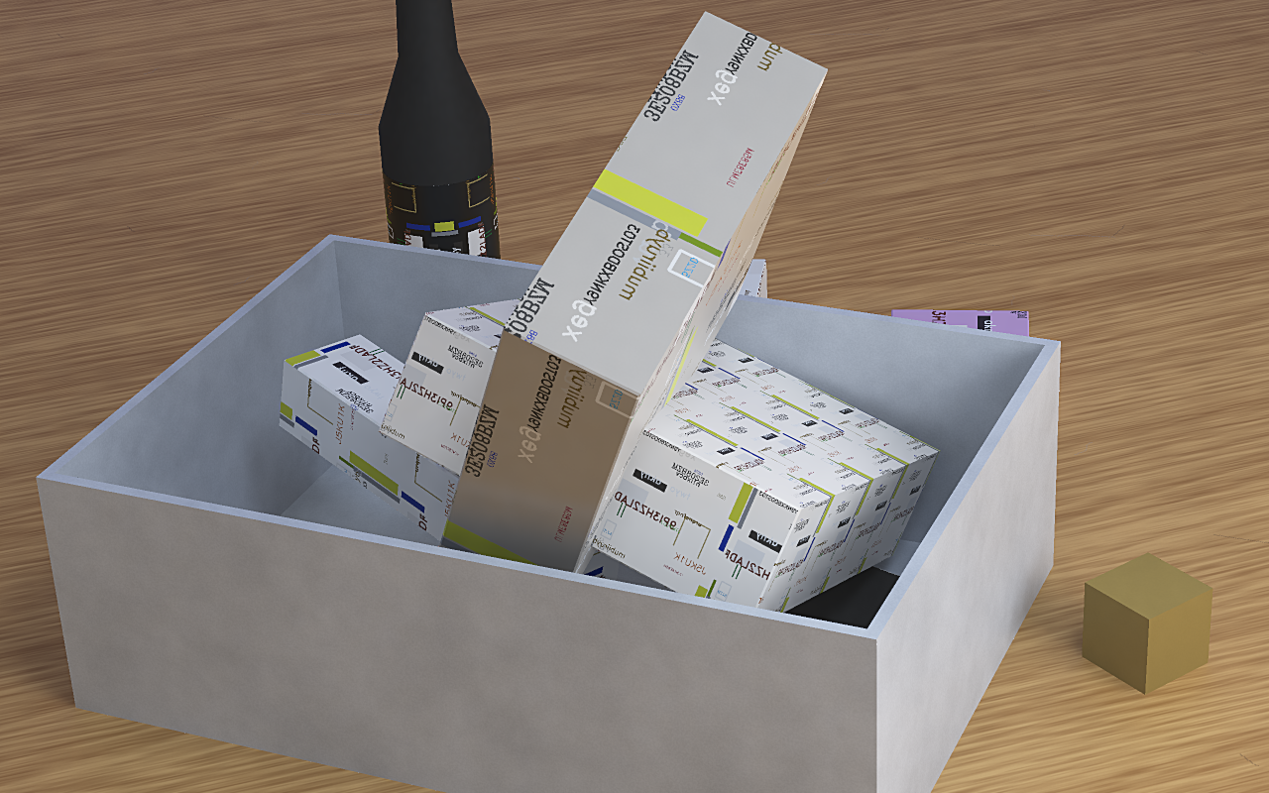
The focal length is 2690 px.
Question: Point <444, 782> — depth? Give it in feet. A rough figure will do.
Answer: 4 feet

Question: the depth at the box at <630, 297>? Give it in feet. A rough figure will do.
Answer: 3 feet

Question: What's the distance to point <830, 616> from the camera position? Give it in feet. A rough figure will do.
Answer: 4 feet

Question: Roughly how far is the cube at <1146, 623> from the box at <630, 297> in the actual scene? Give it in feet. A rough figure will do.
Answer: 1 foot

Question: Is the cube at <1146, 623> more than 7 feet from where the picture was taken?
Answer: No

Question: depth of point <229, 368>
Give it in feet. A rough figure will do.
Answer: 4 feet

